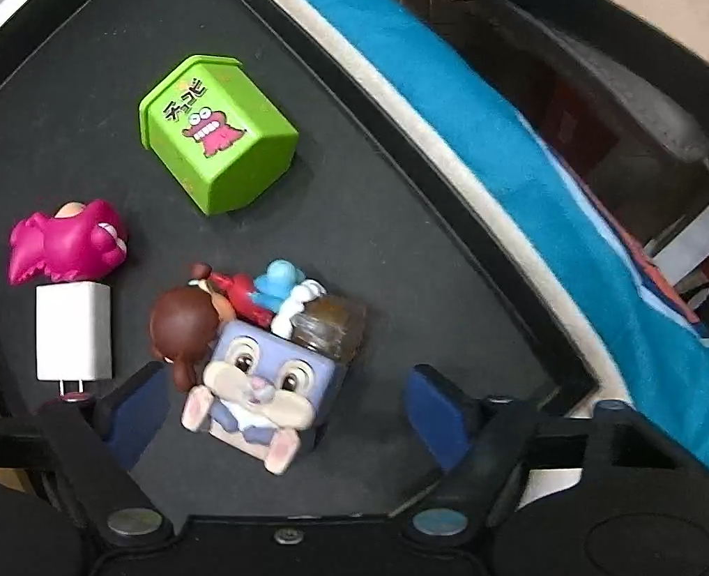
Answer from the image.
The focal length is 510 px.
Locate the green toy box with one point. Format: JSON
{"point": [215, 141]}
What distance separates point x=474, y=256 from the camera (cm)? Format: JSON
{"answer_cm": 21.8}
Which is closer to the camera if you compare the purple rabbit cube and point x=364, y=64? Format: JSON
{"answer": "purple rabbit cube"}
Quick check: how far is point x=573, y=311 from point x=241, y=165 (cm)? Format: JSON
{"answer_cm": 14.0}
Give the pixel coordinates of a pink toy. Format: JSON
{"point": [69, 250]}
